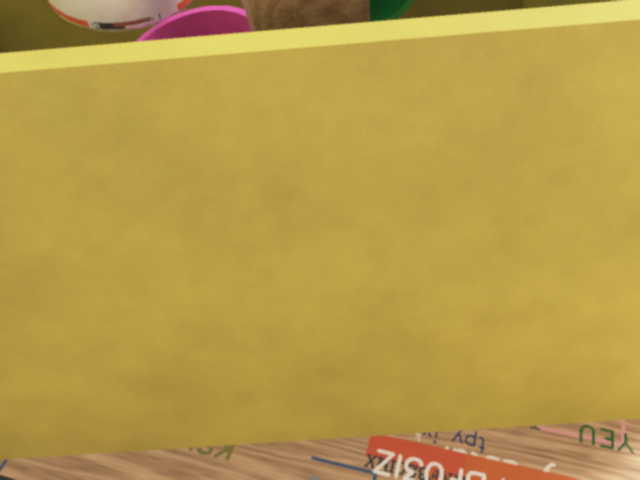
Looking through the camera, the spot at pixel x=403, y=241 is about 23cm away.
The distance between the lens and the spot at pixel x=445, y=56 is 18cm.
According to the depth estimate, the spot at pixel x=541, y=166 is 21cm from the camera.
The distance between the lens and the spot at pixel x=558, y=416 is 33cm.
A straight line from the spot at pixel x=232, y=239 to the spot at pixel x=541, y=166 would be 10cm long.
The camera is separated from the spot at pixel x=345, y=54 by 18cm.
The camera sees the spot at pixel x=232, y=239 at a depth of 23cm.
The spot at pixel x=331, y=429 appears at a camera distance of 33cm.
